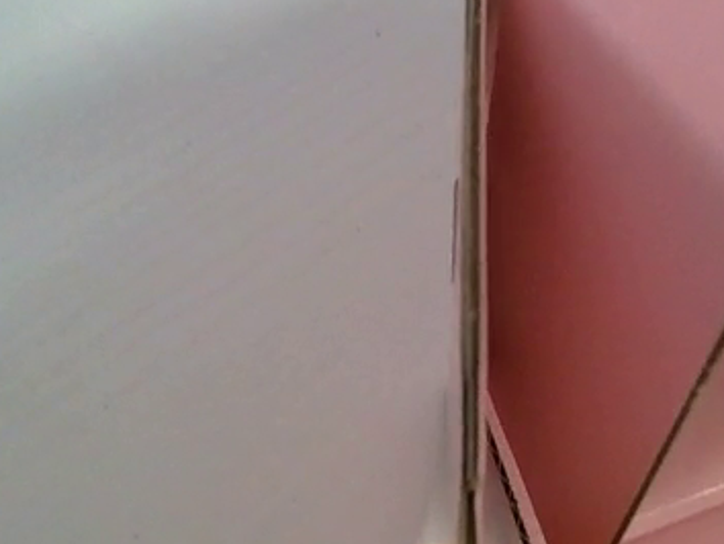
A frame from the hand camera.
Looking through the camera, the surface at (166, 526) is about 14 centimeters away.
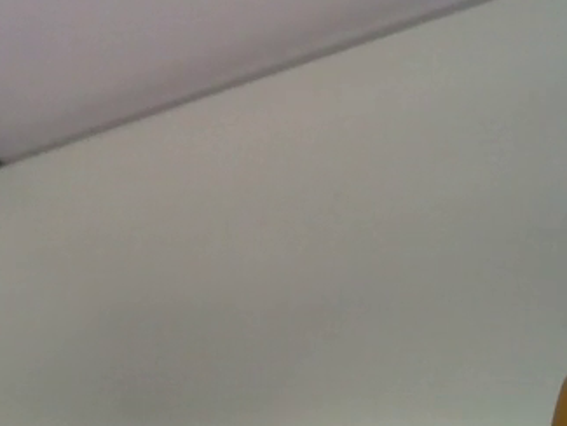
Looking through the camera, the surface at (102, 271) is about 64 centimeters away.
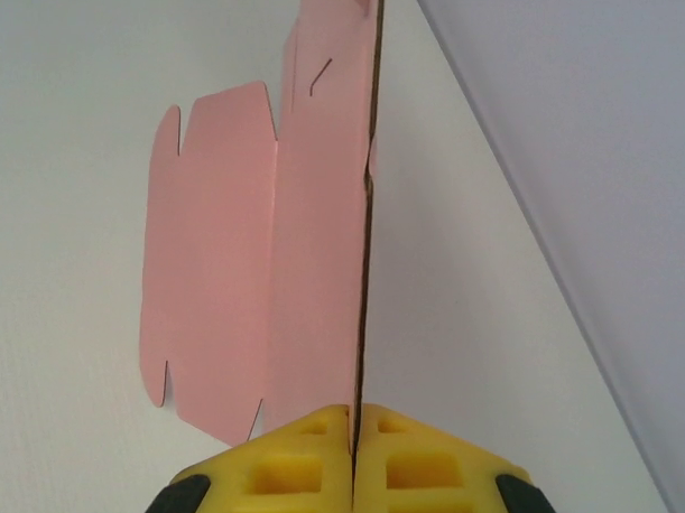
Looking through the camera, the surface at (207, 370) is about 27 centimeters away.
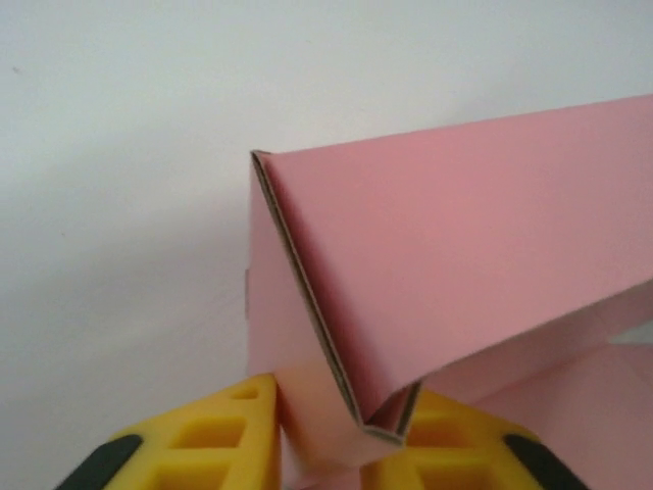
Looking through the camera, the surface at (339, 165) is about 8 centimeters away.
